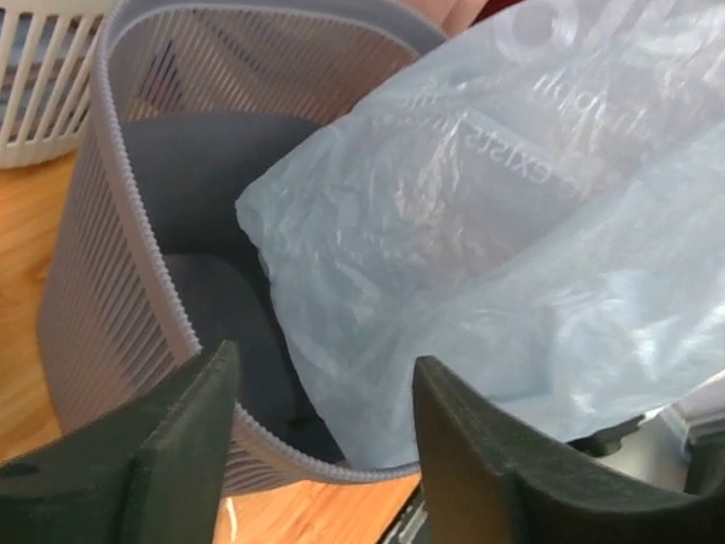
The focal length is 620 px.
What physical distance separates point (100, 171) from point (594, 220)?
0.646 ft

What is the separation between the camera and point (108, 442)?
82mm

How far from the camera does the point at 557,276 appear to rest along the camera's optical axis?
8.89 inches

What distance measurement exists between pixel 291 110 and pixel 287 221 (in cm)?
14.2

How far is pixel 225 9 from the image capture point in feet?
1.005

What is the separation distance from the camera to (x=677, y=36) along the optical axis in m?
0.245

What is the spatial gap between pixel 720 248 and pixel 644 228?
0.079 feet

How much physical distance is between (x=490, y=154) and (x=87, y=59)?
0.876 ft

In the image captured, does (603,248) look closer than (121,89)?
Yes

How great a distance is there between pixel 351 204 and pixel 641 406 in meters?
0.145

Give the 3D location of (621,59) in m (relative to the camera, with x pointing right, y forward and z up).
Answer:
(0.102, 0.251, 0.085)

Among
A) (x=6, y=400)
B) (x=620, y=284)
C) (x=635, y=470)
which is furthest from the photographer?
(x=635, y=470)

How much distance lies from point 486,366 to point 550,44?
14.2cm

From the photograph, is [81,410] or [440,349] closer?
[440,349]

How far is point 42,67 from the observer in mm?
360

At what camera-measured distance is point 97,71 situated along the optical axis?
22.9 cm

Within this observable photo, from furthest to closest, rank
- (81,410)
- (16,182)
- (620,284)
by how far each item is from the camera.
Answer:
(16,182)
(81,410)
(620,284)

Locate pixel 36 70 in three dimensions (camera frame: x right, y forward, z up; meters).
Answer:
(-0.201, 0.366, 0.124)

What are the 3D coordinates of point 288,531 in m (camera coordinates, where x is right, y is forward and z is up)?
(-0.063, 0.505, -0.217)

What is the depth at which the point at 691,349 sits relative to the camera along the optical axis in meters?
0.210

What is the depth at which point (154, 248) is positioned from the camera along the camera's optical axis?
0.209 m

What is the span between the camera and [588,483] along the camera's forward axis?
7.2cm
